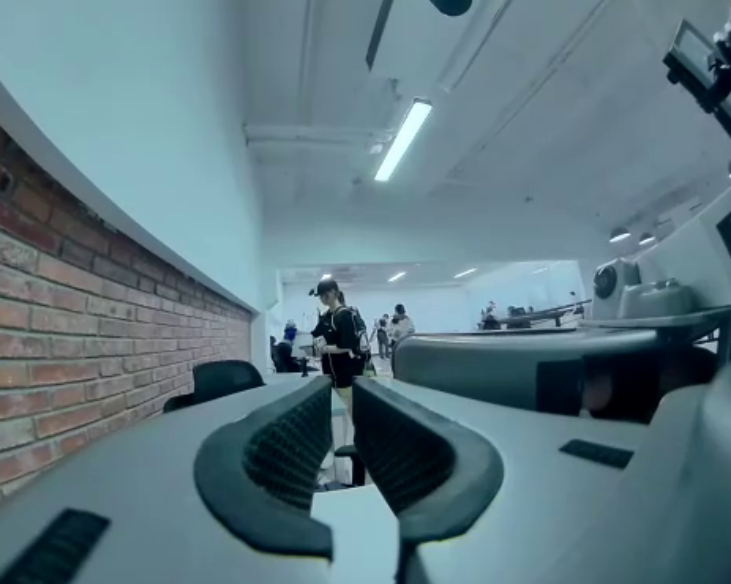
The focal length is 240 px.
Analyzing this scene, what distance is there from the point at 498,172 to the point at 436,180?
1001mm

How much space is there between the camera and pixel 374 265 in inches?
137.98

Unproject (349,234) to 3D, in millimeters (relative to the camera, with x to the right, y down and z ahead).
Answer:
(-219, -821, 3315)

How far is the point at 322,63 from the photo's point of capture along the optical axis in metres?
1.330

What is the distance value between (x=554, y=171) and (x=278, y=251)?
4527 millimetres

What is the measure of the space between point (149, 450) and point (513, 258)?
4465 mm

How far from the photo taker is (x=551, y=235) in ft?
12.328

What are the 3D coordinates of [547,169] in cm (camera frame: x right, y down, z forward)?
(295.9, -184.4, 305.6)

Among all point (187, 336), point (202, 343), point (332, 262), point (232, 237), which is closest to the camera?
point (187, 336)

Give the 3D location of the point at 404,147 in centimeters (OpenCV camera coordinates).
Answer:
(41.7, -141.3, 209.2)

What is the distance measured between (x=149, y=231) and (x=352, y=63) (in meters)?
1.903

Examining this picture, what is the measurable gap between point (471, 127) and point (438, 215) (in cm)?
150.2

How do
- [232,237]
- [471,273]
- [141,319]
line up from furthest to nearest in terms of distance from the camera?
1. [471,273]
2. [232,237]
3. [141,319]

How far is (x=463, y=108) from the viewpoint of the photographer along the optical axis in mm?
1900

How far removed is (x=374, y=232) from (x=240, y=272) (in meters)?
2.088

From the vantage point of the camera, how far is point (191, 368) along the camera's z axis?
3.610ft

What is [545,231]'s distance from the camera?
12.291 feet

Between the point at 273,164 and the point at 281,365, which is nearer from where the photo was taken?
the point at 273,164

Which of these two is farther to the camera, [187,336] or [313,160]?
[313,160]

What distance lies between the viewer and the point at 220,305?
1.646m

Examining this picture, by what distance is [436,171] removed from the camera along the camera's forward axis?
2966 mm

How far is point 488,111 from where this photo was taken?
1.942 m

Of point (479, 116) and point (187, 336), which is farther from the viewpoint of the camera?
point (479, 116)
